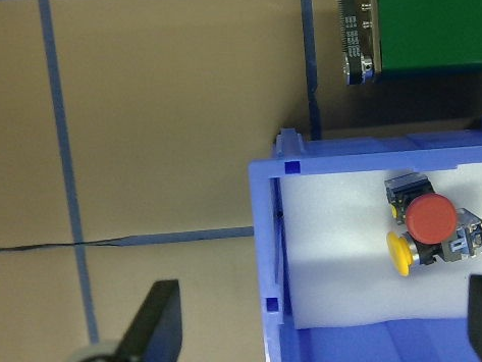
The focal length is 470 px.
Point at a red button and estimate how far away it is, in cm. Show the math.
Pixel: (430, 221)
Edge pixels: (423, 194), (439, 242)
Span in pixels = sqrt((439 - 423)^2 + (242 - 194)^2) = 51 px
Real span ≈ 3.9 cm
Depth = focal length * real span / span in pixels = 470 * 3.9 / 51 = 35.9 cm
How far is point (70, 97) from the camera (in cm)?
44.4
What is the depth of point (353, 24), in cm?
37.4
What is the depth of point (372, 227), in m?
0.430
